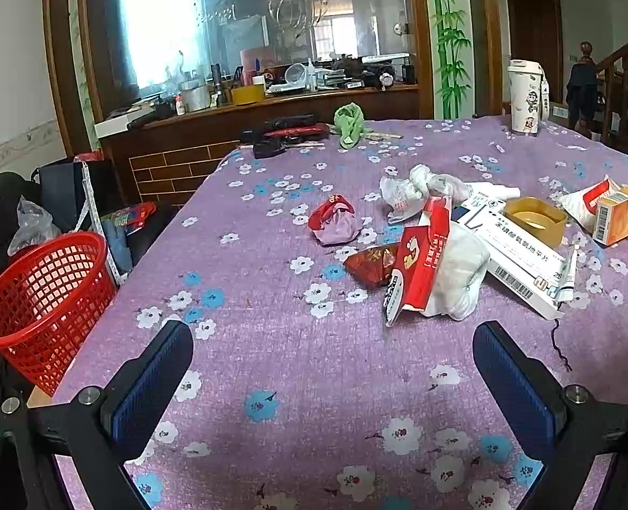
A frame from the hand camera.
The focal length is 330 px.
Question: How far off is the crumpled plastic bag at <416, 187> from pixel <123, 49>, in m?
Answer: ~1.444 metres

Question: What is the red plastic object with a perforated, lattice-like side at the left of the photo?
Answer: A basket

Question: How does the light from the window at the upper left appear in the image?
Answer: Very bright and overexposed

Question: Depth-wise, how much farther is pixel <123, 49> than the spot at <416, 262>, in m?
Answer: ~0.852 metres

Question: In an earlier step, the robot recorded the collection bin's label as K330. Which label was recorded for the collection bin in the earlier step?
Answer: The label recorded for the collection bin was K330.

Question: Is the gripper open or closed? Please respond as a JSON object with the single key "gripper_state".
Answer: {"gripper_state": "open"}

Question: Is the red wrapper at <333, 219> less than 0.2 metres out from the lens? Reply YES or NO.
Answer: NO

